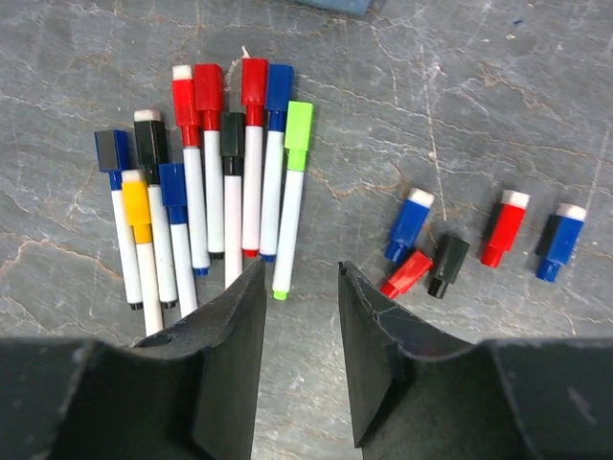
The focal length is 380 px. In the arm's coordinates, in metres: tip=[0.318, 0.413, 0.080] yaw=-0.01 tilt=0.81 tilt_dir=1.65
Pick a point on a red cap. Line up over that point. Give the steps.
Red cap: pixel (207, 74)
Going straight down, the gripper lands at: (313, 251)
Error right in the picture ≈ -0.053 m
Error up in the picture ≈ 0.093 m
Picture right, in the arm's axes = (cos(yaw), sin(yaw)) = (cos(-0.01), sin(-0.01)) = (1.000, -0.010)
Picture up, in the arm's axes = (-sin(yaw), cos(yaw)) = (0.010, 1.000)
Move = error right · picture right + error up · picture up = -0.053 · (1.000, -0.010) + 0.093 · (0.010, 1.000) = (-0.052, 0.094) m
Goal = tip + move = (0.318, 0.413) + (-0.052, 0.094) = (0.266, 0.507) m
Distance to move = √((-0.052)² + 0.094²) = 0.107 m
Lined up to begin with (within 0.02 m)? 0.107 ≥ 0.02, so no
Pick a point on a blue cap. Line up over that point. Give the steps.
Blue cap: pixel (280, 72)
Going straight down, the gripper lands at: (313, 251)
Error right in the picture ≈ -0.015 m
Error up in the picture ≈ 0.094 m
Picture right, in the arm's axes = (cos(yaw), sin(yaw)) = (cos(-0.01), sin(-0.01)) = (1.000, -0.010)
Picture up, in the arm's axes = (-sin(yaw), cos(yaw)) = (0.010, 1.000)
Move = error right · picture right + error up · picture up = -0.015 · (1.000, -0.010) + 0.094 · (0.010, 1.000) = (-0.014, 0.094) m
Goal = tip + move = (0.318, 0.413) + (-0.014, 0.094) = (0.304, 0.507) m
Distance to move = √((-0.014)² + 0.094²) = 0.095 m
Lined up to begin with (within 0.02 m)? 0.095 ≥ 0.02, so no
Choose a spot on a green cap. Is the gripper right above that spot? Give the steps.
Green cap: pixel (299, 110)
Going straight down, the gripper lands at: (313, 251)
Error right in the picture ≈ -0.006 m
Error up in the picture ≈ 0.075 m
Picture right, in the arm's axes = (cos(yaw), sin(yaw)) = (cos(-0.01), sin(-0.01)) = (1.000, -0.010)
Picture up, in the arm's axes = (-sin(yaw), cos(yaw)) = (0.010, 1.000)
Move = error right · picture right + error up · picture up = -0.006 · (1.000, -0.010) + 0.075 · (0.010, 1.000) = (-0.005, 0.075) m
Goal = tip + move = (0.318, 0.413) + (-0.005, 0.075) = (0.313, 0.488) m
Distance to move = √((-0.005)² + 0.075²) = 0.075 m
Lined up (within 0.02 m)? 0.075 ≥ 0.02, so no
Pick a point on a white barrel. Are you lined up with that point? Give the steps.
White barrel: pixel (214, 176)
Going straight down, the gripper lands at: (313, 251)
Error right in the picture ≈ -0.053 m
Error up in the picture ≈ 0.041 m
Picture right, in the arm's axes = (cos(yaw), sin(yaw)) = (cos(-0.01), sin(-0.01)) = (1.000, -0.010)
Picture up, in the arm's axes = (-sin(yaw), cos(yaw)) = (0.010, 1.000)
Move = error right · picture right + error up · picture up = -0.053 · (1.000, -0.010) + 0.041 · (0.010, 1.000) = (-0.053, 0.042) m
Goal = tip + move = (0.318, 0.413) + (-0.053, 0.042) = (0.265, 0.455) m
Distance to move = √((-0.053)² + 0.042²) = 0.068 m
Lined up (within 0.02 m)? 0.068 ≥ 0.02, so no
